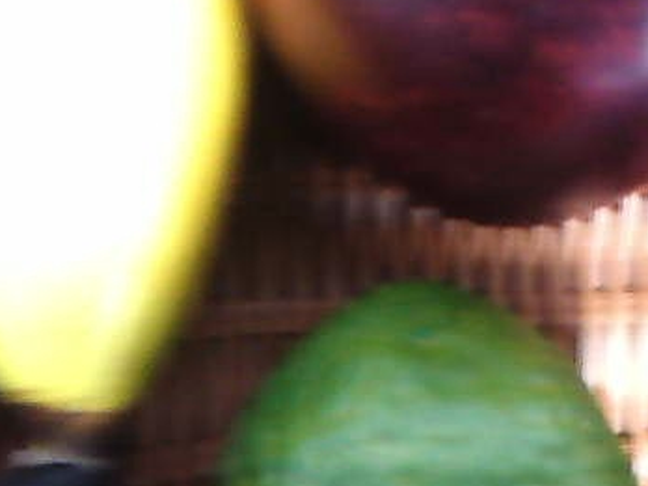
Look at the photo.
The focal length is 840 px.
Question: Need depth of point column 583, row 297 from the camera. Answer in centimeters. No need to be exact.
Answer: 14 cm.

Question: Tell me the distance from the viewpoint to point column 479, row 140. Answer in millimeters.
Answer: Somewhere near 89 mm.

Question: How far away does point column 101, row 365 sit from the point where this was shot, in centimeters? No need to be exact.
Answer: Estimated at 10 cm.

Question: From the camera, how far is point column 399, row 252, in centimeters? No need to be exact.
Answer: Point column 399, row 252 sits about 14 cm away.

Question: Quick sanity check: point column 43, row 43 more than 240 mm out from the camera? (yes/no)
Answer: No

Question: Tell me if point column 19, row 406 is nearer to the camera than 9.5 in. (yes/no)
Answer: Yes

